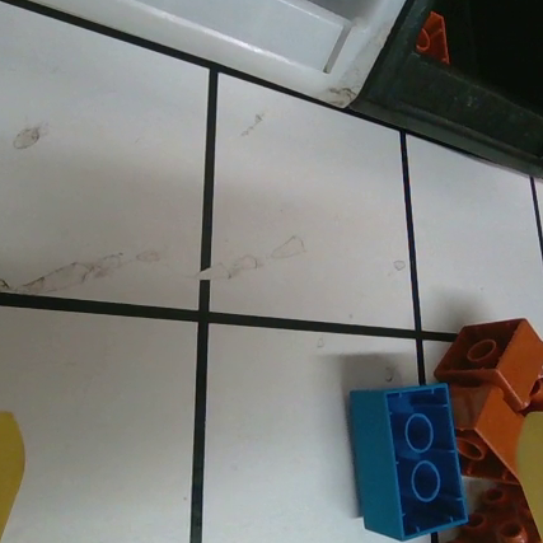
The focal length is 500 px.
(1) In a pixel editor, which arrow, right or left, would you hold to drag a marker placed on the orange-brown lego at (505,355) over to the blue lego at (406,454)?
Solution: Left
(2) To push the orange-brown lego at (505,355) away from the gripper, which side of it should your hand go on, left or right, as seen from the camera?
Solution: Left
